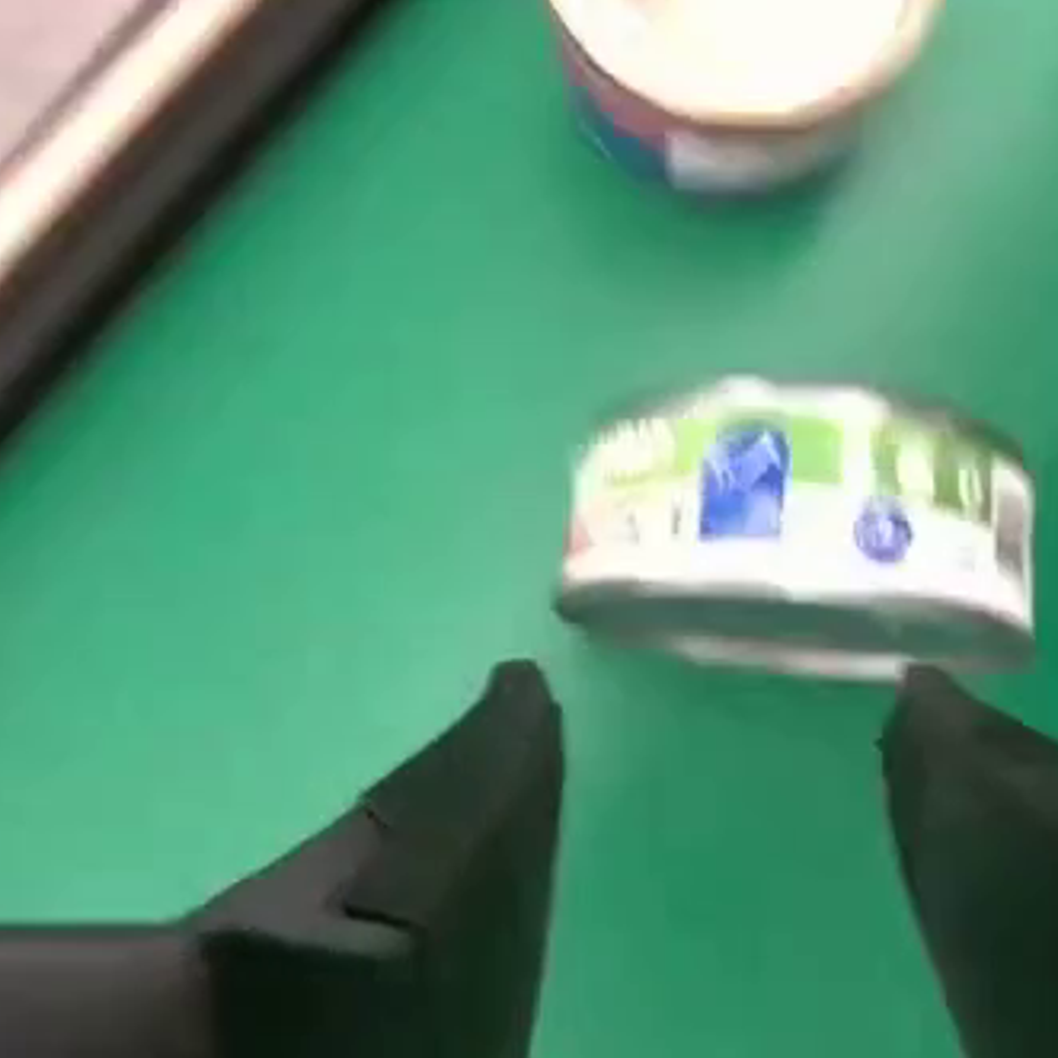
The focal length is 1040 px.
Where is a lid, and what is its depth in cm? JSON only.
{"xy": [746, 39], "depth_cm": 21.8}
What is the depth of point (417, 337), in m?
0.248
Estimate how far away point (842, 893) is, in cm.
22.2
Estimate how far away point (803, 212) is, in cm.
25.8
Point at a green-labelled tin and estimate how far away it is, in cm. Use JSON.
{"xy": [800, 516], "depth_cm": 14.7}
